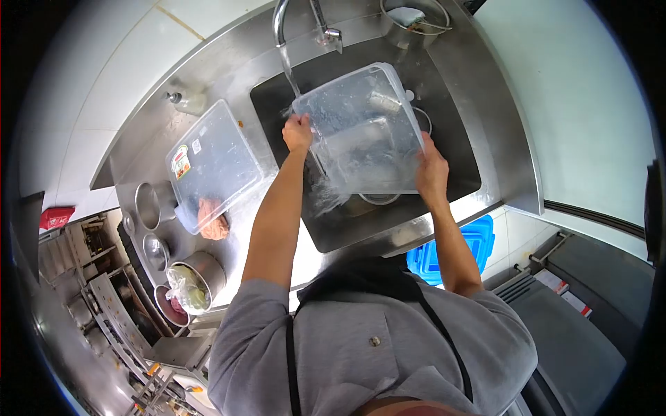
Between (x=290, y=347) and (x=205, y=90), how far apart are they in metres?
0.666

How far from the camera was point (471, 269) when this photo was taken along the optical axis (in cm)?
37.3

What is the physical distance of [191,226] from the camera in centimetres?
52.3

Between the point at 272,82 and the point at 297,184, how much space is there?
35.4cm

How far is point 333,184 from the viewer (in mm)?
607

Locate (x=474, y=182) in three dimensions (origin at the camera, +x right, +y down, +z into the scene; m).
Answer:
(0.508, -0.114, 0.666)

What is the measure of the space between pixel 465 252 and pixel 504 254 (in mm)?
1730

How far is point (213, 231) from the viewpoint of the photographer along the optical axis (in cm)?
53.1

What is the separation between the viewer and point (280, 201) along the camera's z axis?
1.221ft

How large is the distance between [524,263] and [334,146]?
81.09 inches

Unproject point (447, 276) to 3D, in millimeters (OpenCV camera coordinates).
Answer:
(233, 133, 392)

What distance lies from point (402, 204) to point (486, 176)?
1.279 feet

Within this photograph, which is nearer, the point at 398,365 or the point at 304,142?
the point at 398,365

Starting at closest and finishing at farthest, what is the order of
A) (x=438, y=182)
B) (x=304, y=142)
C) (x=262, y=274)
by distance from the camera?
(x=262, y=274)
(x=438, y=182)
(x=304, y=142)

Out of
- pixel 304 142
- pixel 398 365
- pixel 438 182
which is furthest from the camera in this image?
pixel 304 142

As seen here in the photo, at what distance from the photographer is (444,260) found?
0.395 meters

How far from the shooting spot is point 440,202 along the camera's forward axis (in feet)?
1.231

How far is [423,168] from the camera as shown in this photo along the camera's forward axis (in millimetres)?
374

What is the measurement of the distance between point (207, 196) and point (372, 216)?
565mm

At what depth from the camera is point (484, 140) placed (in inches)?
18.80

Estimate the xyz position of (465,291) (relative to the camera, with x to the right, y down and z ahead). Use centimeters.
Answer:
(25.2, 15.3, 34.2)

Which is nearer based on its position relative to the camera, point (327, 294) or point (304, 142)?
point (327, 294)

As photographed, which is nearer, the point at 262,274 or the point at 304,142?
the point at 262,274
